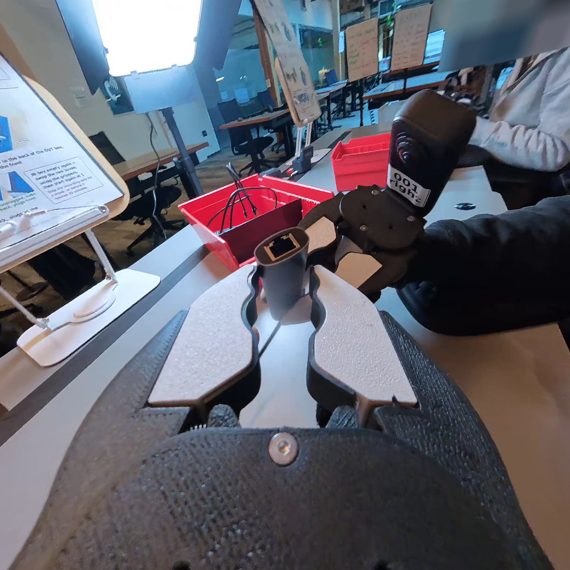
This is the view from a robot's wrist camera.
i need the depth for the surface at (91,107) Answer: The depth is 379.2cm.
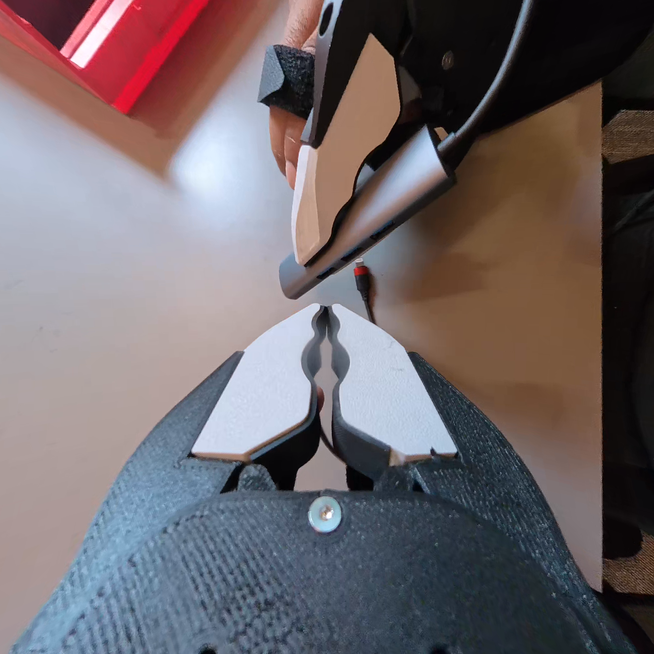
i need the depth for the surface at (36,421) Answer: The depth is 23.0cm.
